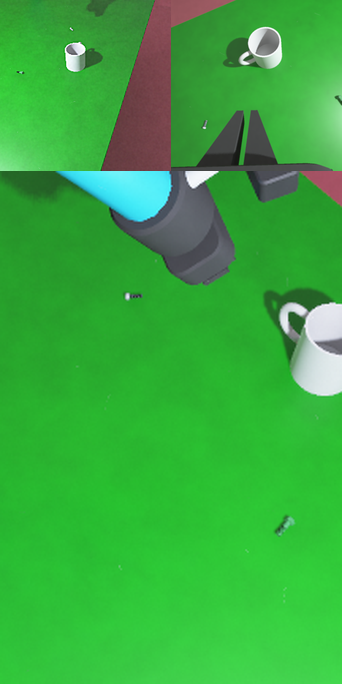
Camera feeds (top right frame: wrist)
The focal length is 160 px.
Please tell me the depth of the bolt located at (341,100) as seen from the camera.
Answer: ~35.5 cm
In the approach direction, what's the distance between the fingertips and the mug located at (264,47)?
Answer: ~31.5 cm
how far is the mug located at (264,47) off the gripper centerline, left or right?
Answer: right: 1.7 cm
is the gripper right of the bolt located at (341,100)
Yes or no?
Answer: no
